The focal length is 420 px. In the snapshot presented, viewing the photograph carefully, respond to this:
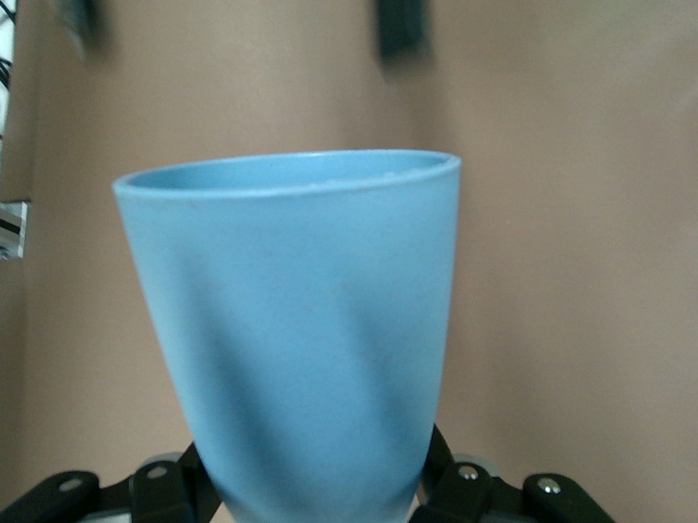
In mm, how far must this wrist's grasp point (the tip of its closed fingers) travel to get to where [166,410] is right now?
396

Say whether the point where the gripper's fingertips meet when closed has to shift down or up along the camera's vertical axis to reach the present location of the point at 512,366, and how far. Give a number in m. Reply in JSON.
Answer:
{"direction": "down", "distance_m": 0.057}

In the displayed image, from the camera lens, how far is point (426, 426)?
0.11 meters

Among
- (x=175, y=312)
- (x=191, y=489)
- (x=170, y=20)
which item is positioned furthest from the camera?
(x=170, y=20)

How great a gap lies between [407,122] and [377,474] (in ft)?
1.79

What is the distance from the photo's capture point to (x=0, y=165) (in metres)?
0.57

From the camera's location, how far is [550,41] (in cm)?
61.7

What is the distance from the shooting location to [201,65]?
608 millimetres

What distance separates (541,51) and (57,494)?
720mm

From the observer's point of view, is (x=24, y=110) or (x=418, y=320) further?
(x=24, y=110)

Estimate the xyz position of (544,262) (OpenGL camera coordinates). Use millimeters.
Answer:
(243, 5, -531)

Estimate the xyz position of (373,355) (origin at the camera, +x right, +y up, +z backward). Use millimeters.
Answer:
(4, -18, -86)

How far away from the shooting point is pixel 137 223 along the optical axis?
0.08 metres

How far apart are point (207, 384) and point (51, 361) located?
21.08 inches

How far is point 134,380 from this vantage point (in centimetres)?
49.5

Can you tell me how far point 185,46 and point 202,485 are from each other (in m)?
0.66

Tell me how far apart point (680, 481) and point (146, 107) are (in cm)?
80.8

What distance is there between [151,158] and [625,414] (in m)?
0.67

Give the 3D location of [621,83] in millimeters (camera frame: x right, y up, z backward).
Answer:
(384, 262, -598)

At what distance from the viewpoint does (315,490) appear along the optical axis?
0.333 ft

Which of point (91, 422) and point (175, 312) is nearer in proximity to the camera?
point (175, 312)

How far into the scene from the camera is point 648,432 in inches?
18.81

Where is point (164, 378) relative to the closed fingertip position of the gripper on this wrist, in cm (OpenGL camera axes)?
(-21.2, -7.0, -33.1)

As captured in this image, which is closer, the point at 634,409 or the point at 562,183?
the point at 634,409

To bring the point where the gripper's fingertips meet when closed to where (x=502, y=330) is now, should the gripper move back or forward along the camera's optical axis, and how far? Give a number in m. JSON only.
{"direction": "forward", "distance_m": 0.345}

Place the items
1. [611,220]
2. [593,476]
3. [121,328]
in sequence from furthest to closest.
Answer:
[611,220]
[121,328]
[593,476]

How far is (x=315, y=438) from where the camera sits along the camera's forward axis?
9.3cm
